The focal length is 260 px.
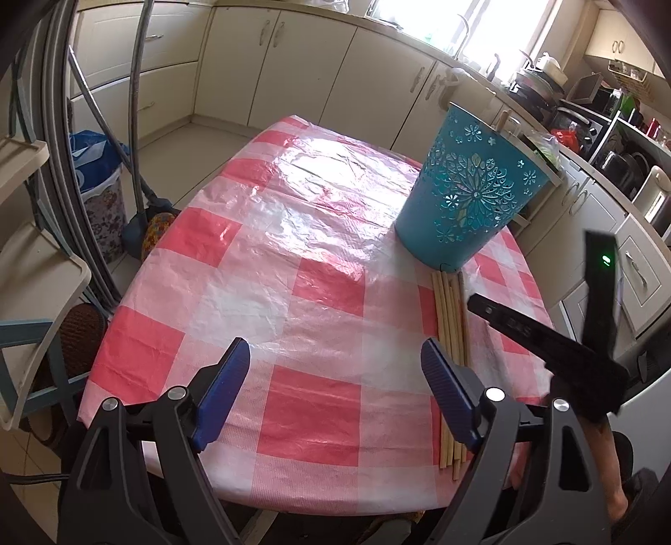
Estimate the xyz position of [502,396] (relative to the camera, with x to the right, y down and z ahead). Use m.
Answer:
(0.057, 0.042, 0.066)

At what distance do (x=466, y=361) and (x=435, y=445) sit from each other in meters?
0.086

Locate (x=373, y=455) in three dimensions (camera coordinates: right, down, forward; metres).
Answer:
(0.023, 0.108, 0.124)

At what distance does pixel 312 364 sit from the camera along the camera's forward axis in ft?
0.503

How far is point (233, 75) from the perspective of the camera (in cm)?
95.2

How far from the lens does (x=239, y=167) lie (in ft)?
0.850

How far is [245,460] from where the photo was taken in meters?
0.099

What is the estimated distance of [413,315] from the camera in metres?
0.213

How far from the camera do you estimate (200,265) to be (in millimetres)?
167

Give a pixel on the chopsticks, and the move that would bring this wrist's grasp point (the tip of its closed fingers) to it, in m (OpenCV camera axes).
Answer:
(451, 319), offset (0.111, 0.009, 0.092)

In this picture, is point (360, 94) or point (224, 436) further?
point (360, 94)

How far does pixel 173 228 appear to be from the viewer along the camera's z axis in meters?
0.177

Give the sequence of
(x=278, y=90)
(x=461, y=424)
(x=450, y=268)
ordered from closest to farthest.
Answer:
(x=461, y=424) → (x=450, y=268) → (x=278, y=90)

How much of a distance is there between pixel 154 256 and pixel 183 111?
141.9cm

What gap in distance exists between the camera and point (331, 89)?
97.6 cm

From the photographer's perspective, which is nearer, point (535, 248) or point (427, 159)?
point (427, 159)

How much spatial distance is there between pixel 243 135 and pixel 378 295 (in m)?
1.371

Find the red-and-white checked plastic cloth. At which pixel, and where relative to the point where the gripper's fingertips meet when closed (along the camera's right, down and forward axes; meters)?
(319, 302), offset (-0.010, -0.013, 0.057)

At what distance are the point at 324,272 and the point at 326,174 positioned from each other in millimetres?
165
